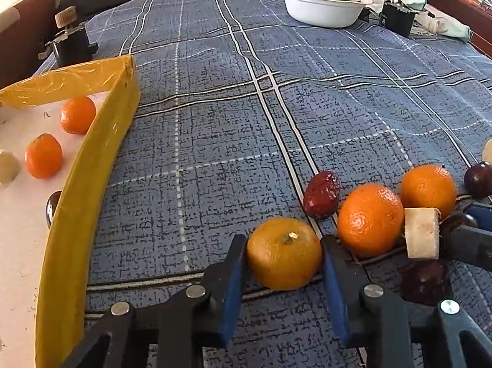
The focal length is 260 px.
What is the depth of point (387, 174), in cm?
16.6
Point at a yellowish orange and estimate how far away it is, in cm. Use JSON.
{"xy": [284, 254], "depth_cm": 9.9}
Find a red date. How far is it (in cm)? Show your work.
Location: (322, 194)
Endpoints: (319, 220), (324, 170)
Apparent size = √((324 - 319)² + (220 - 170)²) = 50 px
True size ≈ 2.9 cm
Depth = focal length × true size / apparent size = 260 × 2.9 / 50 = 15.1 cm
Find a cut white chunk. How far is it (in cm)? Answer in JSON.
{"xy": [422, 233], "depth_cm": 10.4}
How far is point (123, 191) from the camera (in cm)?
14.2
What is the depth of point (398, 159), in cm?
17.5
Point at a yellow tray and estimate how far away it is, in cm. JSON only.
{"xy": [90, 187], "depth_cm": 11.6}
